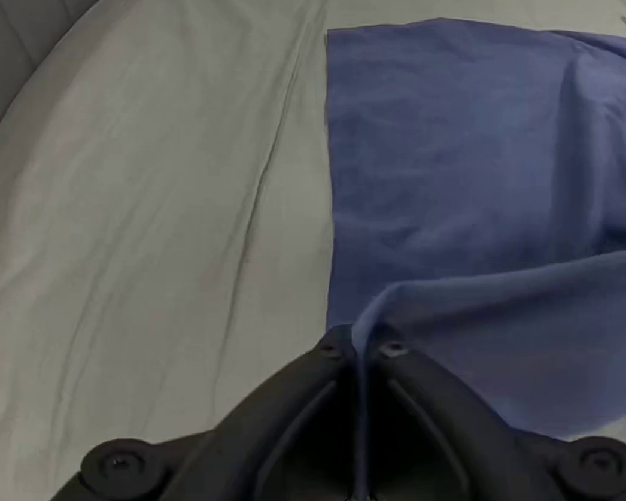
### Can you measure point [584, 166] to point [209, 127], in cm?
roughly 31.3 cm

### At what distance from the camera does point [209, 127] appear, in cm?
roughly 27.9 cm

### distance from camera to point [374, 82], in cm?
roughly 26.7 cm

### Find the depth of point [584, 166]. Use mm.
roughly 196 mm

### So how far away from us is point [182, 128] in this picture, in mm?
roughly 284 mm

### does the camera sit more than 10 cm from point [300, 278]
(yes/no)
yes

